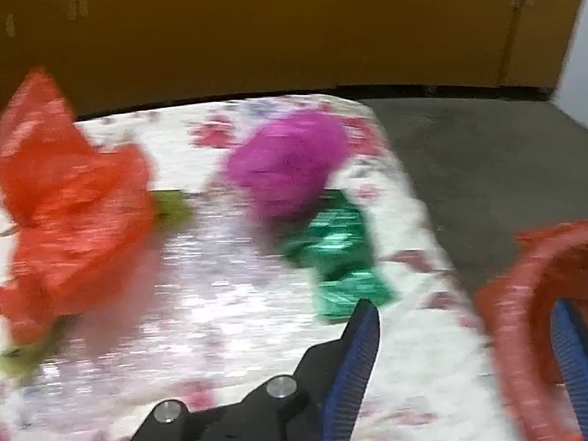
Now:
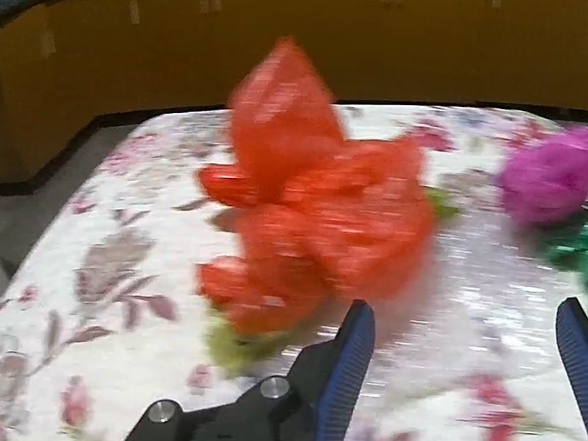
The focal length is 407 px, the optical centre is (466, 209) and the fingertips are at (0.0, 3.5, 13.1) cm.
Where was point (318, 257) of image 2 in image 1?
[36, 275]
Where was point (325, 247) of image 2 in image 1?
[41, 265]
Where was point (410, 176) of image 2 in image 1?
[134, 186]
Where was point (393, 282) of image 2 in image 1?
[98, 294]
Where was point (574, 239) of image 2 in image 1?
[304, 232]
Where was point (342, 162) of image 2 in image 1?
[76, 180]
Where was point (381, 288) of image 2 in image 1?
[84, 301]
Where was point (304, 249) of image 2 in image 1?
[30, 268]
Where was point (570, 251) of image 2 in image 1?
[298, 246]
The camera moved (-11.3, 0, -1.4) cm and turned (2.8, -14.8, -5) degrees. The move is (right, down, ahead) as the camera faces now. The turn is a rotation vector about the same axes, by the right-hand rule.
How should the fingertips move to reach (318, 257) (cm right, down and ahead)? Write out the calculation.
Same point in image 1: (36, 275)
Lens distortion: too large to triangulate
Depth by eye ~ 17.7 cm
Right of the camera ~ -6.8 cm
Down from the camera ~ 2.2 cm
From the fingertips = (right, down, depth) - fingertips = (-6.8, 2.2, 17.7) - (0.0, 3.5, 13.1) = (-6.8, -1.3, 4.6) cm
If I closed now, would that point be between the fingertips? no
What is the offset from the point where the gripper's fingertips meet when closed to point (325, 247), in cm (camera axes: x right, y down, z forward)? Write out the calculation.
Same point in image 1: (41, 265)
Lens distortion: too large to triangulate
Depth by eye ~ 17.8 cm
Right of the camera ~ -6.5 cm
Down from the camera ~ 1.8 cm
From the fingertips = (right, down, depth) - fingertips = (-6.5, 1.8, 17.8) - (0.0, 3.5, 13.1) = (-6.5, -1.7, 4.7) cm
If I closed now, would that point be between the fingertips? no
